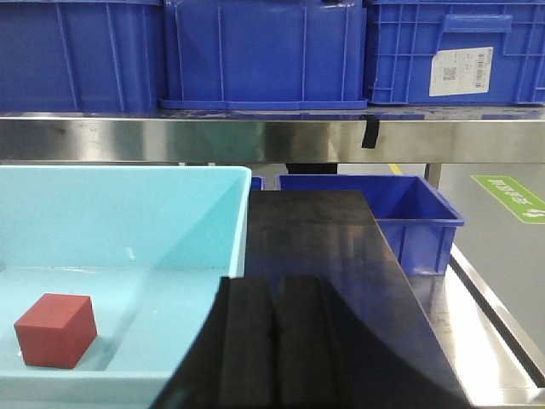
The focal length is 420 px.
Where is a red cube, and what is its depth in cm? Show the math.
Pixel: (55, 329)
Edge pixels: (14, 328), (96, 333)
Size in pixels = sqrt((96 - 14)^2 + (333 - 328)^2) = 82 px
True size ≈ 5.5 cm
Depth = focal length * true size / size in pixels = 420 * 5.5 / 82 = 28.2 cm
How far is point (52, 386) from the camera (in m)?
0.19
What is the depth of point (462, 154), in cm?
58.4
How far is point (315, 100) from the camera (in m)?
0.74
